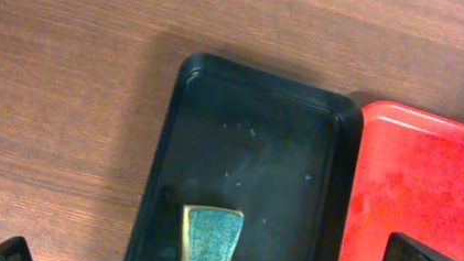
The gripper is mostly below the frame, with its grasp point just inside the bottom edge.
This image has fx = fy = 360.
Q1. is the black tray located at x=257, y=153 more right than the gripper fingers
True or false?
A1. True

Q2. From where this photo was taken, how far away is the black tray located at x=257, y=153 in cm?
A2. 36.7

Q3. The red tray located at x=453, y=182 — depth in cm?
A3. 39.3

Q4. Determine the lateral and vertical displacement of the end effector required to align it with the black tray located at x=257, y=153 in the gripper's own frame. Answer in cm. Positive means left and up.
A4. [-4.8, -11.2]

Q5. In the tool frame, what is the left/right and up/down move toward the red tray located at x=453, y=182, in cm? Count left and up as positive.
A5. [-27.0, -15.4]

